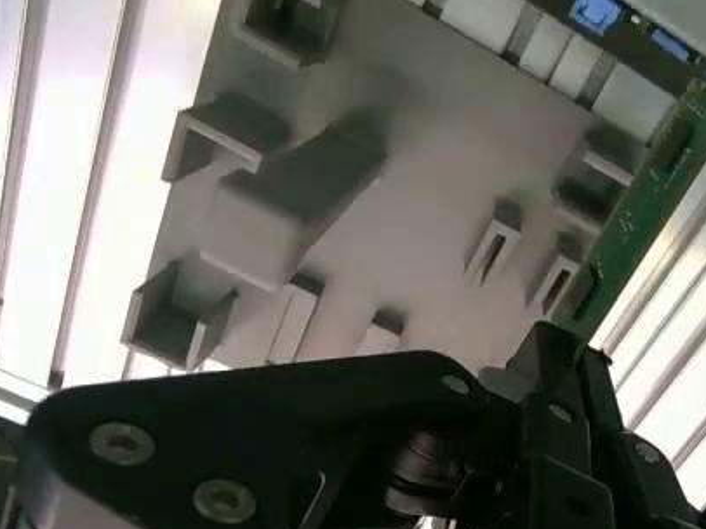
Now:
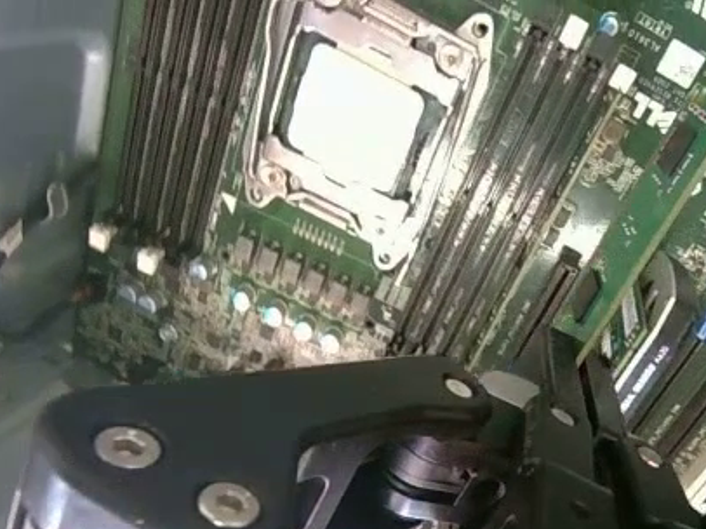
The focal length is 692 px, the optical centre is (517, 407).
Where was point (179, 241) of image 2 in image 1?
out of view
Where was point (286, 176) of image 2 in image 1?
out of view
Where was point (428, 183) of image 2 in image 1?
out of view
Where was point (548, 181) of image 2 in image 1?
out of view
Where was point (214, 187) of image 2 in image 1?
out of view
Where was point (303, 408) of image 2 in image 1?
on the gripper
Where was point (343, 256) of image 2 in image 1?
out of view
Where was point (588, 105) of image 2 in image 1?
out of view
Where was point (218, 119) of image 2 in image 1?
out of view
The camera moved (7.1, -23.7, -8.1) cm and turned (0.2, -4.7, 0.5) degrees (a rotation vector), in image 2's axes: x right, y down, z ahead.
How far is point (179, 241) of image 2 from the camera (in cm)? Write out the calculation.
In image 1: out of view, so can't triangulate
Estimated depth: about 28.5 cm
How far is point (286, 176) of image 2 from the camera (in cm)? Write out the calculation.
In image 1: out of view, so can't triangulate
Estimated depth: about 26.5 cm
